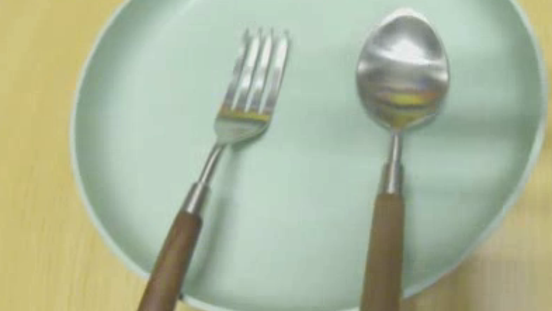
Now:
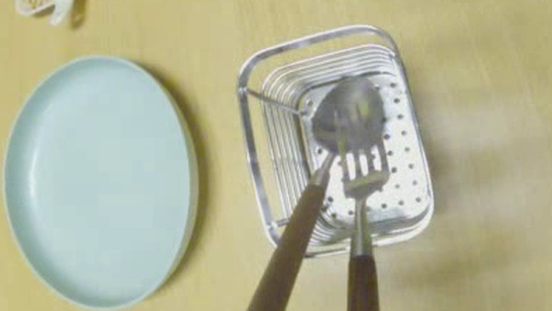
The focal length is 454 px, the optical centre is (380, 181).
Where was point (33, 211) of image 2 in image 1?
[119, 95]
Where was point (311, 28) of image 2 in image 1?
out of view
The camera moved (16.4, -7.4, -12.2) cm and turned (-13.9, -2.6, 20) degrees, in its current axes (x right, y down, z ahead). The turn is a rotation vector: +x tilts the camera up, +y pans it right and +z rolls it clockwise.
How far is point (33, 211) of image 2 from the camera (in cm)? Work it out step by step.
In image 1: (119, 95)
Lens distortion: too large to triangulate
Depth by eye ≈ 29.5 cm
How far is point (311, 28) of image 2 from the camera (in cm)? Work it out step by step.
In image 1: out of view, so can't triangulate
Depth by eye ≈ 28.5 cm
